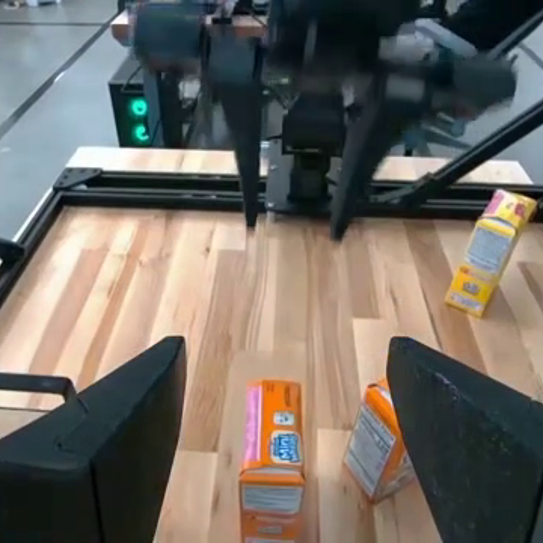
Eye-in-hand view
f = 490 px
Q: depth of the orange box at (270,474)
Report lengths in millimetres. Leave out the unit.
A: 292
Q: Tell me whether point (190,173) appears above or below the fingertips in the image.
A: above
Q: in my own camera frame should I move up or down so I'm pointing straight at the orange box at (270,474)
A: down
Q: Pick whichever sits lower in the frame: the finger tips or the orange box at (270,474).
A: the orange box at (270,474)
